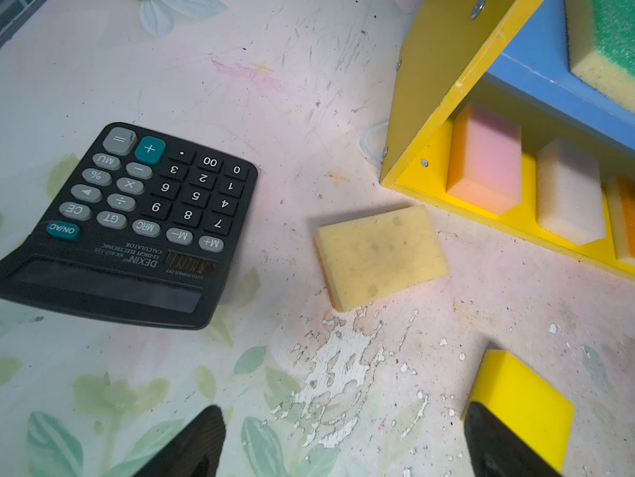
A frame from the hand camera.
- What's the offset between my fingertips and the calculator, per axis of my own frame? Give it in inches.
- For the jaws to reach the calculator, they need to travel 5.7 inches left, 1.2 inches up and 4.9 inches forward.
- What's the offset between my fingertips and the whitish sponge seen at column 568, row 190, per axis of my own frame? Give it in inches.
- For the jaws to reach the whitish sponge seen at column 568, row 190, they need to travel 10.5 inches right, 0.7 inches up and 9.7 inches forward.
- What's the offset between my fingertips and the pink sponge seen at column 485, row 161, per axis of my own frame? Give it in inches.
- For the jaws to reach the pink sponge seen at column 485, row 161, they need to travel 6.1 inches right, 1.9 inches up and 9.0 inches forward.
